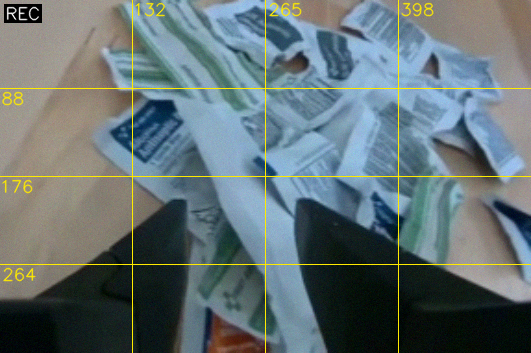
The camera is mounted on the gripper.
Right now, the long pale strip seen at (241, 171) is 34 mm from the gripper tips.
